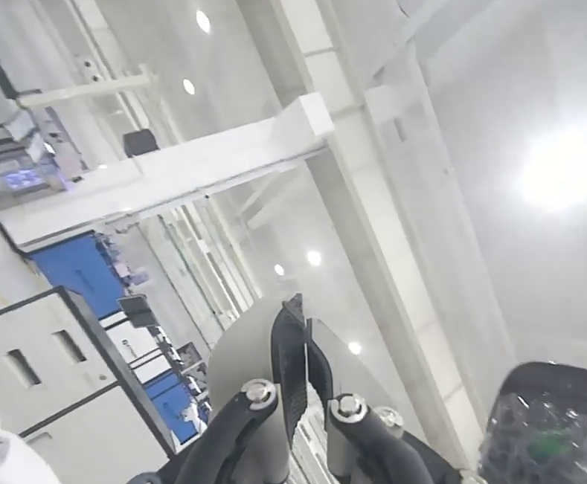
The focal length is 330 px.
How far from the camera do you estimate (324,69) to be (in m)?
3.286

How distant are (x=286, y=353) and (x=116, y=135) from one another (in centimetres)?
460.9

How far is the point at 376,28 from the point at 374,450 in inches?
138.51

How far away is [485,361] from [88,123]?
488.1 cm

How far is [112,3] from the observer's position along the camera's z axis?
14.267 ft

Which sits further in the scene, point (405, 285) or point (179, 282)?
point (179, 282)

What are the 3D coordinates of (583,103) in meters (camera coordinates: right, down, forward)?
(1.778, -0.804, 2.187)

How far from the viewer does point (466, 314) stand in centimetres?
312.3

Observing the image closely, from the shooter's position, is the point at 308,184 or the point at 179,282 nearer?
the point at 308,184

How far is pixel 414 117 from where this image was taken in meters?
3.010

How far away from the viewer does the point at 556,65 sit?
224.6 cm

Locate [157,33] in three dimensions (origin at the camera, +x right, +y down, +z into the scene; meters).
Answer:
(-1.541, -2.274, 4.315)

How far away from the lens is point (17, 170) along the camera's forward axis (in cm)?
277.0

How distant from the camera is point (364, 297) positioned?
12.255 ft

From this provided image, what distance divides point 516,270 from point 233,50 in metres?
3.342

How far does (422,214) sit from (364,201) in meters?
0.553

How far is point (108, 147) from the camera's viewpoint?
400.8 cm

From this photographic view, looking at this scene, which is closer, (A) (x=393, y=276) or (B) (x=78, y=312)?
(B) (x=78, y=312)

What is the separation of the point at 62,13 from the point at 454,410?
5.853 metres

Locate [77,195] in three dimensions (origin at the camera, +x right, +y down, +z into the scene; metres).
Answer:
(-1.774, -0.337, 2.877)

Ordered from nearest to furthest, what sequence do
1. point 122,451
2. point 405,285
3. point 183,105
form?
point 122,451 < point 405,285 < point 183,105

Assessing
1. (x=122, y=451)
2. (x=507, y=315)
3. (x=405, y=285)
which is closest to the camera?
(x=122, y=451)

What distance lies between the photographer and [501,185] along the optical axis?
2.620m
